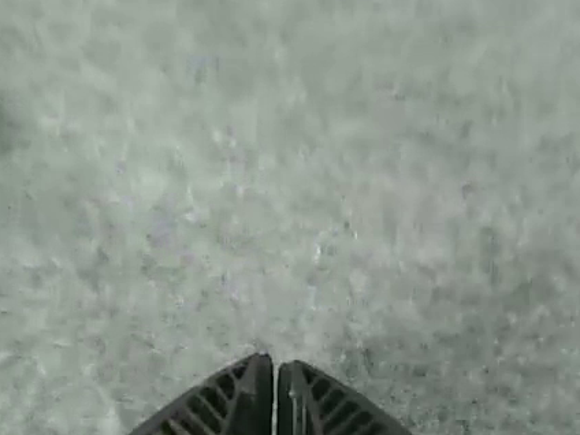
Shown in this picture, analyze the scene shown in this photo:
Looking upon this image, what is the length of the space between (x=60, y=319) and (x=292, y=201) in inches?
3.54

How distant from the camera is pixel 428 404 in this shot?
0.655ft

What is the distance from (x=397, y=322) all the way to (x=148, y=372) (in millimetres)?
85

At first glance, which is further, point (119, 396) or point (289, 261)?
point (289, 261)

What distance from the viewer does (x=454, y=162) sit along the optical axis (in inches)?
9.85

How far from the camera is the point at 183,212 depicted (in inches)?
8.95

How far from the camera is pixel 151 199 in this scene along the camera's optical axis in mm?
229

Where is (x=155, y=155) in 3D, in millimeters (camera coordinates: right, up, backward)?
(-51, 23, -239)

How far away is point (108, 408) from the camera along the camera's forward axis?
191 mm

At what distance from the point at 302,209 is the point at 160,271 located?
0.06 meters

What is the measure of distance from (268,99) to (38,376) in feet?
0.45

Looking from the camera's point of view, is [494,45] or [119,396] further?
[494,45]

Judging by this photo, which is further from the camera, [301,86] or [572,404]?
[301,86]

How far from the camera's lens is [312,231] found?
0.23 meters

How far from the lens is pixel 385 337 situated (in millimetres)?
210

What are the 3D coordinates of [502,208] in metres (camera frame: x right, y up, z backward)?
(0.084, 0.004, -0.241)

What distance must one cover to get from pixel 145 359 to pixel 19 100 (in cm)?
11.5

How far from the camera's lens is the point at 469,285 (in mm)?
223

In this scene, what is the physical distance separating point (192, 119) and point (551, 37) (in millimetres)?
174

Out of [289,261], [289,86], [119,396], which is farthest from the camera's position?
[289,86]

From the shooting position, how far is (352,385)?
0.20 meters

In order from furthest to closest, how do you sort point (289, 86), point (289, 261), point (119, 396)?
point (289, 86) → point (289, 261) → point (119, 396)

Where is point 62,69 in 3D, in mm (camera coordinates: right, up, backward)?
(-89, 58, -255)
